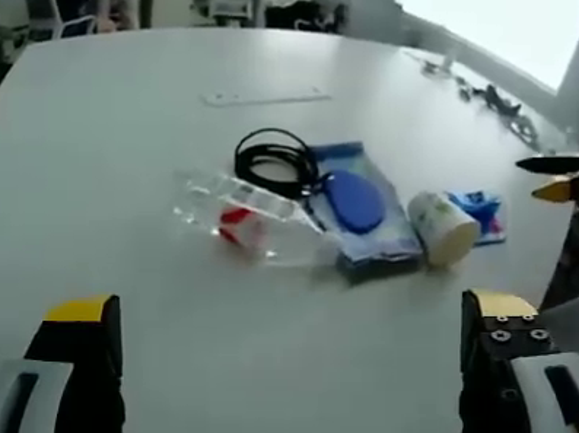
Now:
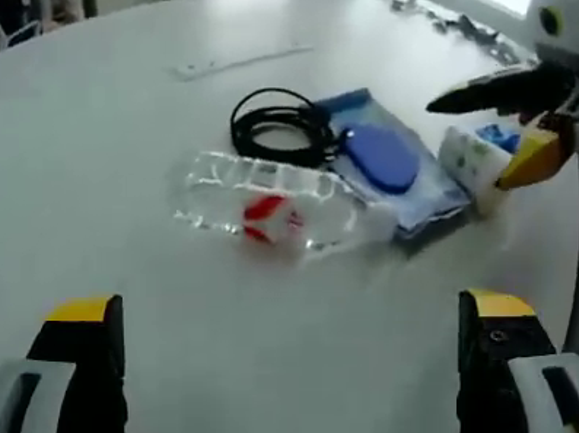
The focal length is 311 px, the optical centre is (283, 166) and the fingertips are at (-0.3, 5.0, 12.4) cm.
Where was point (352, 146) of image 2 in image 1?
[331, 187]
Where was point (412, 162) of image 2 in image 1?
[378, 209]
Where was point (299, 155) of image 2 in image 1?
[284, 186]
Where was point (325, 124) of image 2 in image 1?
[315, 166]
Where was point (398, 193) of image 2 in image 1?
[360, 232]
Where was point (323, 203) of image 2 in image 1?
[281, 224]
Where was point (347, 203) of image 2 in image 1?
[304, 229]
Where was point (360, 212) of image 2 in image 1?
[314, 238]
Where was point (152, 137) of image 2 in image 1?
[170, 150]
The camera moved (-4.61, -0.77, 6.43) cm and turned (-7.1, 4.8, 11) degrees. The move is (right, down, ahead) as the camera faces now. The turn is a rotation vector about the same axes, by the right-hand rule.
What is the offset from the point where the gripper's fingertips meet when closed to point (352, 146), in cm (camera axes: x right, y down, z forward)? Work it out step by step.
Same point in image 1: (331, 187)
Lens distortion: small
With the camera's turn undone = (331, 187) rotated by (7.1, -4.8, -11) degrees = (304, 142)
Disparity in x = 304 − 352 = -48 px
Pixels from centre = 304 − 283 = 21 px
Depth = (focal length × move right − pixels from centre × move ahead) / disparity = (311 × (-4.61) − 21 × 6.43) / (-48) = (-1433.71 − 135.03) / (-48) = -1568.74 / (-48) = 32.7 cm
Right of the camera ≈ 7.4 cm
Down from the camera ≈ -2.1 cm
From the fingertips = (right, down, depth) − fingertips = (7.4, -2.1, 32.7) − (-0.3, 5.0, 12.4) = (7.7, -7.1, 20.3) cm
Would the fingertips close on that exact spot? no
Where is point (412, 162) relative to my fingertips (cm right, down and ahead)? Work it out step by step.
Same point in image 1: (378, 209)
Lens distortion: small
With the camera's turn undone = (378, 209) rotated by (7.1, -4.8, -11) degrees = (352, 154)
Disparity in x = 352 − 412 = -60 px
Pixels from centre = 352 − 283 = 69 px
Depth = (focal length × move right − pixels from centre × move ahead) / disparity = (311 × (-4.61) − 69 × 6.43) / (-60) = (-1433.71 − 443.67) / (-60) = -1877.38 / (-60) = 31.3 cm
Right of the camera ≈ 13.8 cm
Down from the camera ≈ -0.4 cm
From the fingertips = (right, down, depth) − fingertips = (13.8, -0.4, 31.3) − (-0.3, 5.0, 12.4) = (14.1, -5.4, 18.9) cm
Would the fingertips close on that exact spot? no
